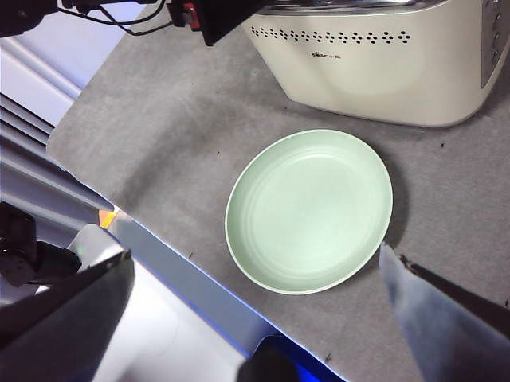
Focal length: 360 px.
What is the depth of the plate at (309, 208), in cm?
39.6
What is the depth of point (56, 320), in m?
0.086
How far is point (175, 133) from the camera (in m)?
0.605
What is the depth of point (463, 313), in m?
0.090
